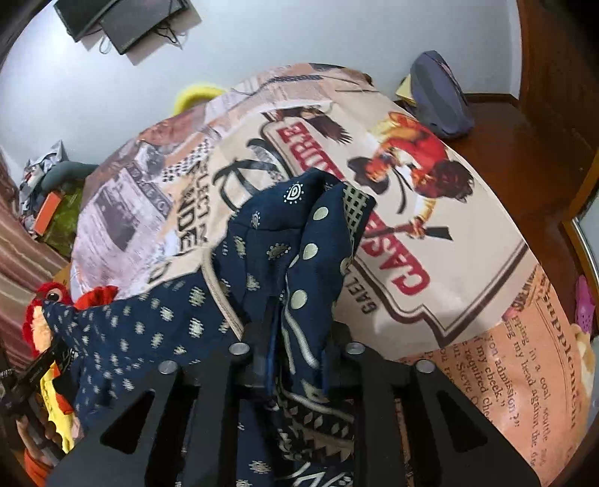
closer to viewer the spot at pixel x=334, y=196 vs the spot at pixel x=377, y=290	the spot at pixel x=334, y=196
the spot at pixel x=458, y=322 distance from the spot at pixel x=467, y=154	106.7 centimeters
camera range gap the spot at pixel x=432, y=176 over the spot at pixel x=458, y=322	8.1 centimeters
est. distance the spot at pixel x=334, y=196 to the spot at pixel x=205, y=433	10.8 centimeters
greater camera distance (the spot at pixel x=451, y=229, the spot at pixel x=205, y=433)	the spot at pixel x=451, y=229
the spot at pixel x=467, y=154 z distance from camera	78.3 centimeters
